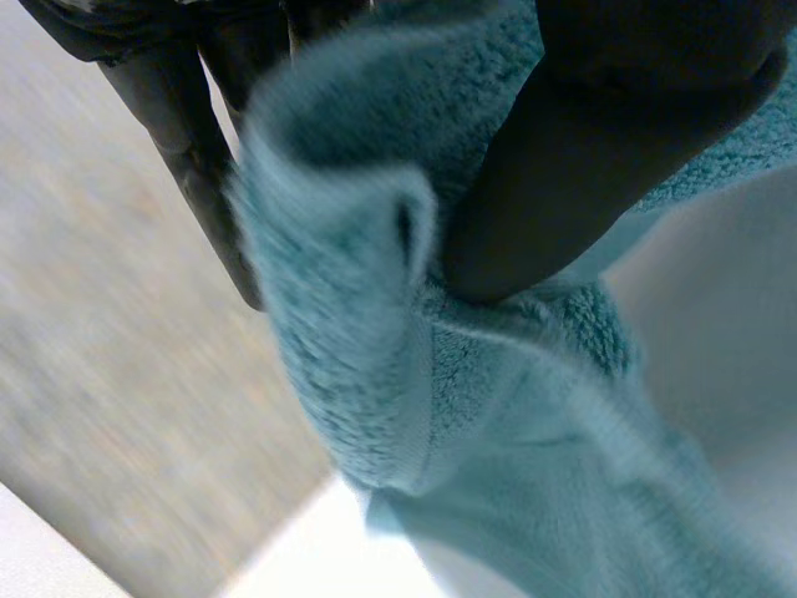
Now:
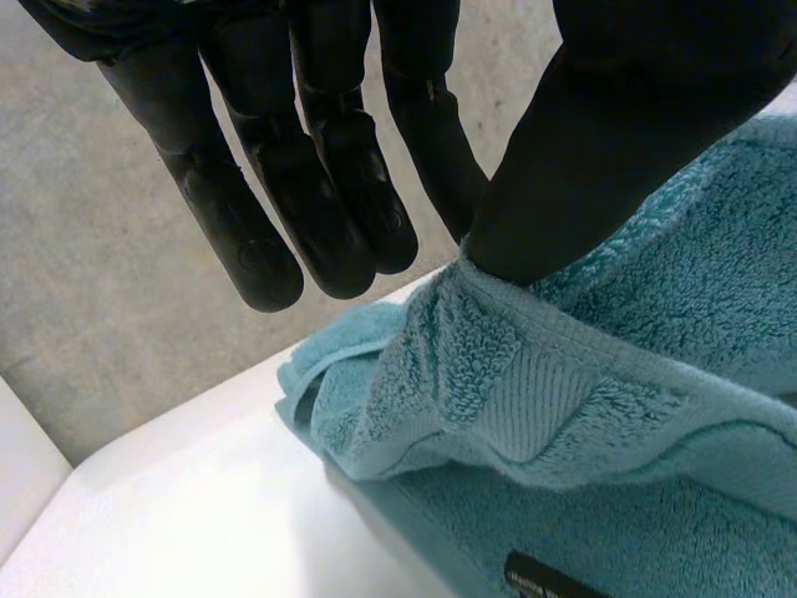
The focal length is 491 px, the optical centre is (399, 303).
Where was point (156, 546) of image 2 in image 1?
out of view
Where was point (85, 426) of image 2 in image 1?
[184, 588]
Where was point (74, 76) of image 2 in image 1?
[98, 253]
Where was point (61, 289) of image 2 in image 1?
[130, 455]
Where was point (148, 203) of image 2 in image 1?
[191, 347]
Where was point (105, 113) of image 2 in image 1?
[132, 277]
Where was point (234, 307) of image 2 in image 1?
[297, 422]
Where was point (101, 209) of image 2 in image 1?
[149, 367]
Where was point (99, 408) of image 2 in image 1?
[193, 564]
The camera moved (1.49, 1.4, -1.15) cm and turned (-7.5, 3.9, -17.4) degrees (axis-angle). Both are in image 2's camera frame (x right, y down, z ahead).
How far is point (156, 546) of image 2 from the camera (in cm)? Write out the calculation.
Same point in image 1: out of view, so can't triangulate
Estimated depth ≈ 32.9 cm
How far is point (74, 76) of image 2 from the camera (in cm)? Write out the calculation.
Same point in image 1: (98, 253)
Lens distortion: small
With the camera's turn undone = (98, 253) rotated by (7.5, -3.9, 17.4) degrees = (80, 83)
Disparity in y = 83 - 76 = 7 px, too small to triangulate
Estimated depth ≈ 53.2 cm
